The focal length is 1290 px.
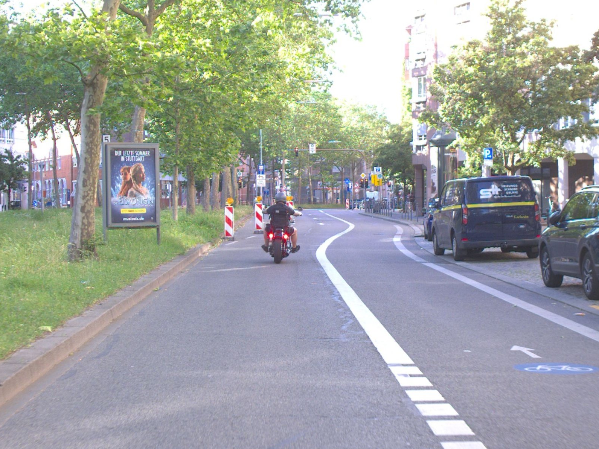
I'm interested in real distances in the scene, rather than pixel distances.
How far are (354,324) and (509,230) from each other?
48.5 feet

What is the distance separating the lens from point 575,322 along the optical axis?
15441mm

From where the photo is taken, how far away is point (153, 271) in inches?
861

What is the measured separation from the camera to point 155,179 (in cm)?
2988

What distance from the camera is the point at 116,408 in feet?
29.9

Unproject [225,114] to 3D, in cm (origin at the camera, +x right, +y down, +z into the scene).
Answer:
(-268, -392, 4643)

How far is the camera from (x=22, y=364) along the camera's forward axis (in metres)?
10.2

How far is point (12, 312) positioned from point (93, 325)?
33.7 inches

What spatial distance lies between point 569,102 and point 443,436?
40.2m

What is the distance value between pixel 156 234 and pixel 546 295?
45.5ft

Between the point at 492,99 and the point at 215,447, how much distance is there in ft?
133

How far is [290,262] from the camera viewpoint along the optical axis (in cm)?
2829

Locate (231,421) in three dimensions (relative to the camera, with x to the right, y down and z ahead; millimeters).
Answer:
(-450, 1297, 8541)

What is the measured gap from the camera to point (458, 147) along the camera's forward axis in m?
68.1

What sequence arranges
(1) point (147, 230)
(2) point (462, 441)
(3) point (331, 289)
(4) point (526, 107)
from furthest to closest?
(4) point (526, 107) > (1) point (147, 230) > (3) point (331, 289) > (2) point (462, 441)

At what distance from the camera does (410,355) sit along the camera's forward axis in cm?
1223

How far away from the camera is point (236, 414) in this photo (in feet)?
28.9

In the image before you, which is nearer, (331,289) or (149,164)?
(331,289)

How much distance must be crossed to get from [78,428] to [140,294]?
903 cm

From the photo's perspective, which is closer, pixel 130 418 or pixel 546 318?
pixel 130 418

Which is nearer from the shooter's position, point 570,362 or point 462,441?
point 462,441

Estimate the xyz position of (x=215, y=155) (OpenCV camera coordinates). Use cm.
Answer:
(-298, -243, 4573)

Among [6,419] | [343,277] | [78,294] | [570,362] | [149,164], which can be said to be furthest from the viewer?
[149,164]
